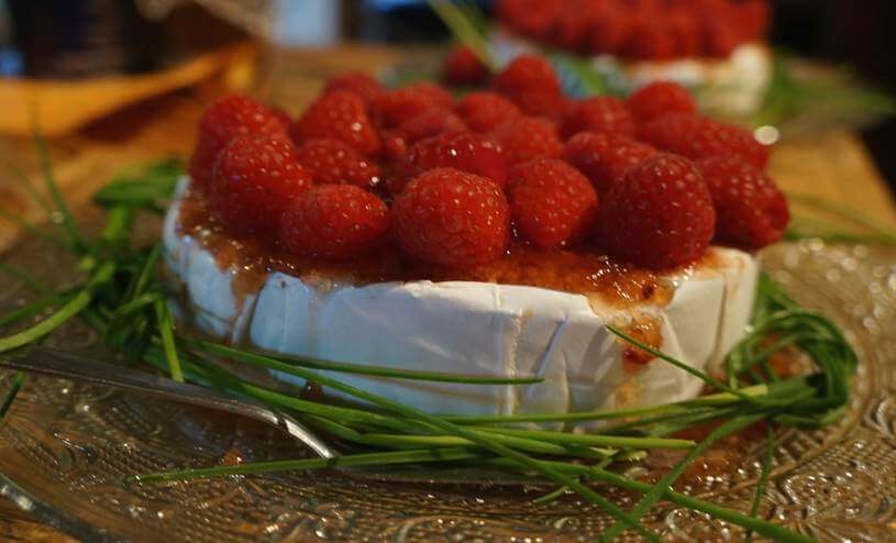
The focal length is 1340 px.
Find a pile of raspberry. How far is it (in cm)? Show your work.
Pixel: (488, 170)
Opposite edges: (189, 166), (774, 184)
Span in pixels = sqrt((774 - 189)^2 + (184 - 166)^2) = 585 px
Actual span: about 11.0 cm
Depth = focal length * actual span / span in pixels = 1340 * 11.0 / 585 = 25.2 cm
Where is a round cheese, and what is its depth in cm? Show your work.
Pixel: (476, 332)
Opposite edges: (181, 310), (731, 345)
Span in pixels = sqrt((731 - 181)^2 + (345 - 310)^2) = 551 px
Actual span: about 10.0 cm
Depth = focal length * actual span / span in pixels = 1340 * 10.0 / 551 = 24.3 cm
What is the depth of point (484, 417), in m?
0.24
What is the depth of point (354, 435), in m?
0.23
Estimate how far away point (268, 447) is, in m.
0.24
